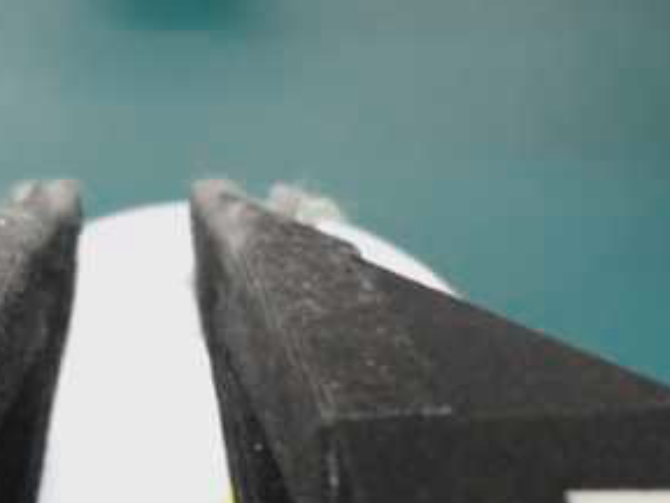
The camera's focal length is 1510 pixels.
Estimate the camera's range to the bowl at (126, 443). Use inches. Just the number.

18.0

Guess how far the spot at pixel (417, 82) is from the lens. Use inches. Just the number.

25.3

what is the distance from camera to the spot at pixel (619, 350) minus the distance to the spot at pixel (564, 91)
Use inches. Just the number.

-4.4

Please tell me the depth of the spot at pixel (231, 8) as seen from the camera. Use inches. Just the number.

26.6

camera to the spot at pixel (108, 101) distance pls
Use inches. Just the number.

24.1

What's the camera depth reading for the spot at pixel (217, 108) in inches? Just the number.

24.2

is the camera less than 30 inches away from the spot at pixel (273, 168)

yes

